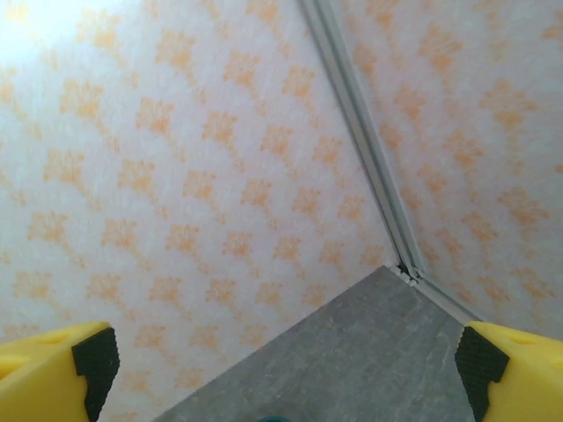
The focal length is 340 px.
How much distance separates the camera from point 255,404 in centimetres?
56.7

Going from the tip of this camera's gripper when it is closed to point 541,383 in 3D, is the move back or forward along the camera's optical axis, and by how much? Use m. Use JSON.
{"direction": "back", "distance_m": 0.029}

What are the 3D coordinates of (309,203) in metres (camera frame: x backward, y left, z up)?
(-0.614, -0.043, 0.008)

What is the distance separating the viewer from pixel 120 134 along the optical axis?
482 millimetres

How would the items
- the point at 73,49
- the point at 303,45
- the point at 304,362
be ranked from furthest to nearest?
the point at 304,362
the point at 303,45
the point at 73,49

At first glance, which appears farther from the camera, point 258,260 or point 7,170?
point 258,260

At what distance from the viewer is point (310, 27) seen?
0.506m

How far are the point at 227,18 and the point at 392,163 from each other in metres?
0.335

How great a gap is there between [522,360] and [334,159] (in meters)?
0.547

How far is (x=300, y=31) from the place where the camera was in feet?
1.683

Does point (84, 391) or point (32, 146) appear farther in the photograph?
point (32, 146)

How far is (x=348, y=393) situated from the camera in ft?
1.699

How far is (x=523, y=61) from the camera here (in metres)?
0.282

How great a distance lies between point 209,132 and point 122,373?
0.445 m

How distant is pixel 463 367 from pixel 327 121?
1.705ft

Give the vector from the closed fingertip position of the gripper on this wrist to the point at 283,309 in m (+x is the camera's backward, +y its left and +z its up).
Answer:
(-0.575, 0.003, -0.161)

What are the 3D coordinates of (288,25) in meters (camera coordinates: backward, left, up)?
(-0.505, -0.004, 0.270)

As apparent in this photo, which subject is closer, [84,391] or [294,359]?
[84,391]

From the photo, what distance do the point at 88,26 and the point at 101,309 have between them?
1.362 ft

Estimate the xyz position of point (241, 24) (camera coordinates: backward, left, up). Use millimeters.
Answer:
(-486, 62, 262)

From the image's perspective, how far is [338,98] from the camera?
565mm

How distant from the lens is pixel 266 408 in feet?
1.817

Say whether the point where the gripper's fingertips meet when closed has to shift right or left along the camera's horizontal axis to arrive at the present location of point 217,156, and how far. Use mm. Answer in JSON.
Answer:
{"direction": "left", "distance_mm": 105}

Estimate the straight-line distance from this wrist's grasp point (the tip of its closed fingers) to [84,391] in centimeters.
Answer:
5.0

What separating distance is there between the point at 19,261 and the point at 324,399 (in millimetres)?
495

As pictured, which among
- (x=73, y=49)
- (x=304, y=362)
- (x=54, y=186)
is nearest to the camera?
(x=73, y=49)

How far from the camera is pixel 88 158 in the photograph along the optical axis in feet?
1.570
